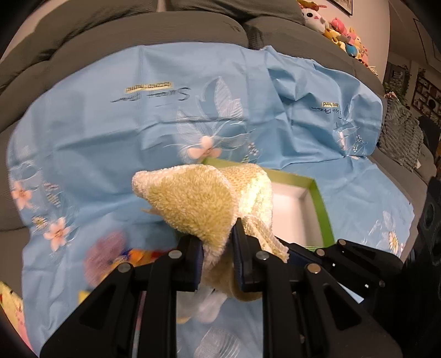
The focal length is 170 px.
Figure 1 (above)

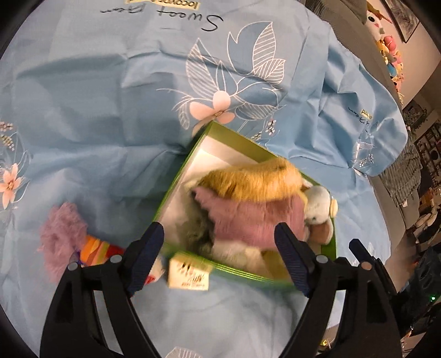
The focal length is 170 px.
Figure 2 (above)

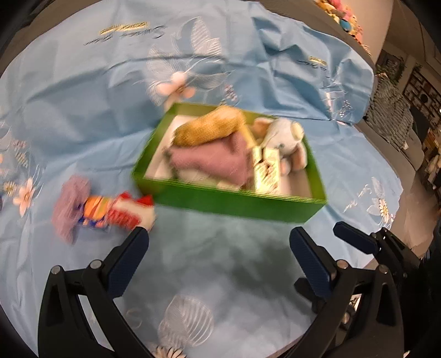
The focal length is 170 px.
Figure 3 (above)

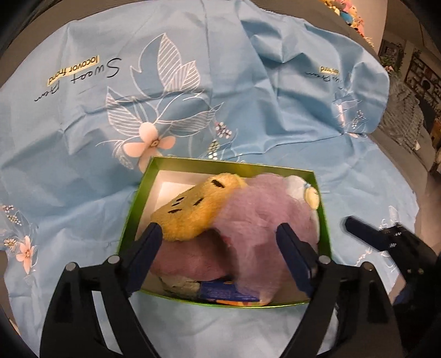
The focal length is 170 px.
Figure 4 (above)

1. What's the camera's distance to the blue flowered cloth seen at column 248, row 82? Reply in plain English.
That's 27.4 cm.
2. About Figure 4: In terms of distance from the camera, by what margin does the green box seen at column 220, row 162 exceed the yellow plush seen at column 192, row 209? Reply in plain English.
10.2 cm farther.
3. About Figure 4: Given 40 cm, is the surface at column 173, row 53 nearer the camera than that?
yes
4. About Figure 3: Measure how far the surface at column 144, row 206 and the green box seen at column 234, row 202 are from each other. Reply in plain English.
Roughly 12.4 cm in a straight line.
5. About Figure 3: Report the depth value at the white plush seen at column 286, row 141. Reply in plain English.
Close to 26.7 cm.
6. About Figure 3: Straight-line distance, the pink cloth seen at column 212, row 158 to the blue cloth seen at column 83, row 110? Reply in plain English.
I'd say 29.4 cm.
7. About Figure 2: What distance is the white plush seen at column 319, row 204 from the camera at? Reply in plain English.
Depth: 22.6 cm.
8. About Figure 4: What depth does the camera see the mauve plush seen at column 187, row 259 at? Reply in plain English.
16.3 cm from the camera.
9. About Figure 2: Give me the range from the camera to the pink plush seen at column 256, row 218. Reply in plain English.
The camera is 16.8 cm from the pink plush seen at column 256, row 218.
